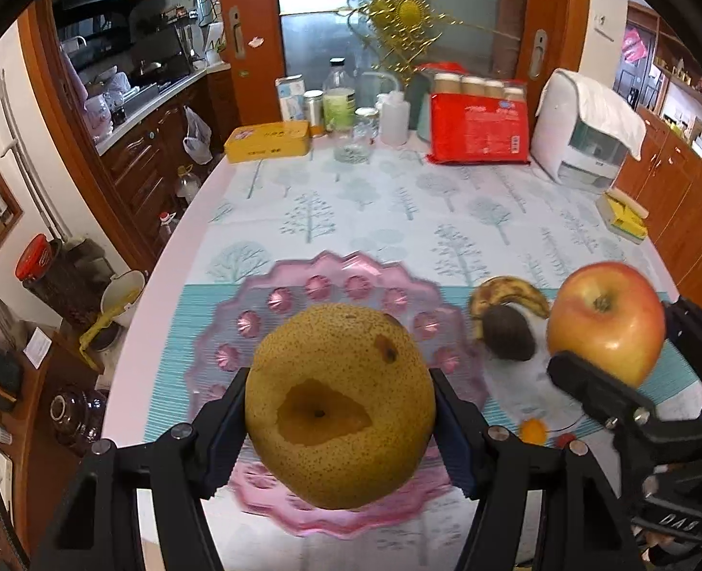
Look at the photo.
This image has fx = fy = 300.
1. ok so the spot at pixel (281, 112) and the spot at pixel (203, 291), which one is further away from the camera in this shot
the spot at pixel (281, 112)
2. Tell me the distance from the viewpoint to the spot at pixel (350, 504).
about 75mm
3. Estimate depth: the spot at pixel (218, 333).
about 275mm
